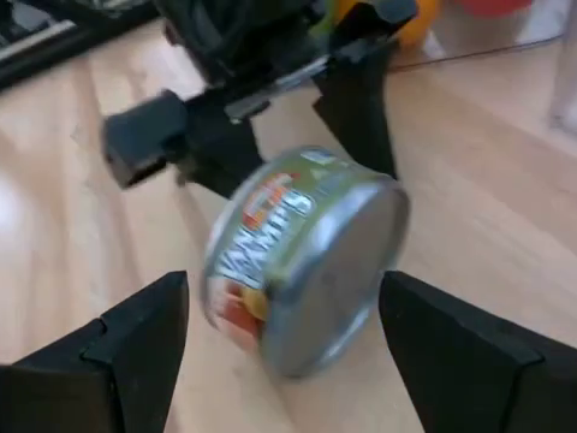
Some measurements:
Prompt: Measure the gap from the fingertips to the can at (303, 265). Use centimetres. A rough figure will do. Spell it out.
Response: One centimetre.

